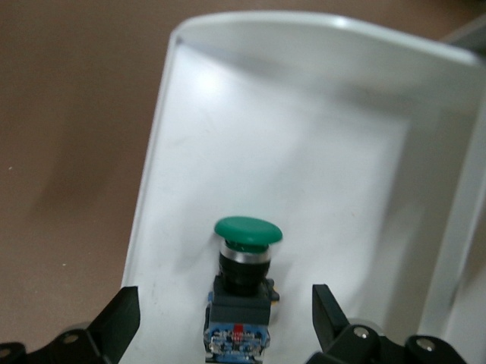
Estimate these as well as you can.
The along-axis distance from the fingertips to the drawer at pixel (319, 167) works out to 6.4 cm.
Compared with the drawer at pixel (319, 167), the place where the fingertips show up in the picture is lower.
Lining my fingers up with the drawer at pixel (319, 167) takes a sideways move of 6.7 cm to the right.
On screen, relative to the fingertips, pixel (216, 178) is higher.
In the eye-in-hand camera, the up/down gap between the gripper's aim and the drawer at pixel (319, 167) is 6.4 cm up.
